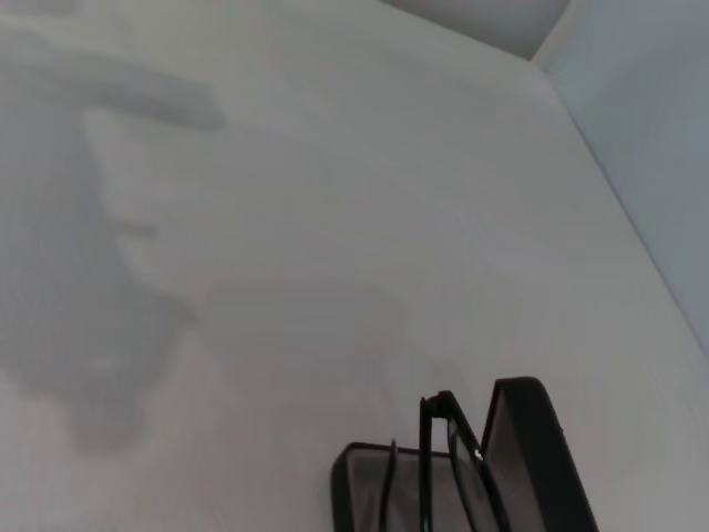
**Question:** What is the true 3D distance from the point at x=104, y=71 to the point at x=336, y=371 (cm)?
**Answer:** roughly 24 cm

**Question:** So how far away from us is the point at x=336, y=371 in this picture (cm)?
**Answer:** It's about 34 cm away.

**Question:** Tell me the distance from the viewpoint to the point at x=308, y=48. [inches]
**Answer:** I'd estimate 22 in.

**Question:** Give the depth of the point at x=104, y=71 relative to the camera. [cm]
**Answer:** Somewhere near 42 cm.

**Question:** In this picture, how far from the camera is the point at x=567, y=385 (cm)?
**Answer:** Somewhere near 41 cm.

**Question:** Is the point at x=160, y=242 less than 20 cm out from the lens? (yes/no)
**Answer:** no

